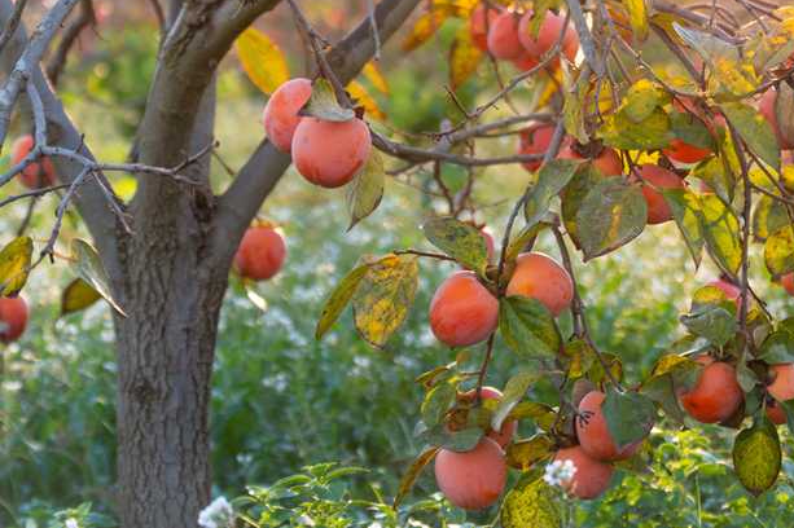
The distance between the lens and the green leaf at (385, 298) is 1.80 m.
From the viewpoint of this photo, the autumn leaf at (262, 60) is 2.39 m away.
For the spot at pixel (718, 233) versus the spot at pixel (171, 143), closer to the camera is the spot at pixel (718, 233).
From where the picture was taken, the spot at pixel (387, 304) is about 1.80 m away.
The vector from the autumn leaf at (262, 60) to the spot at pixel (387, 304) has a length of 0.66 m.
The depth of the spot at pixel (539, 212) is 1.74 m.
